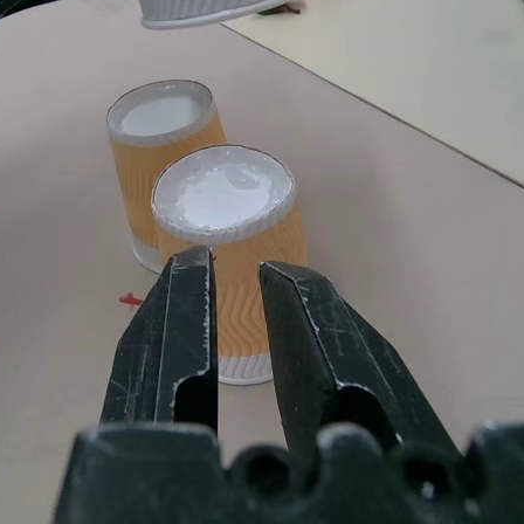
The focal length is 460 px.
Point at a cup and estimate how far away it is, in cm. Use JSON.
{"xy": [227, 197], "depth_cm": 16.9}
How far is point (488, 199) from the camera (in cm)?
27.4
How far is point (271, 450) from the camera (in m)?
0.06
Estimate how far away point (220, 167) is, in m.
0.18
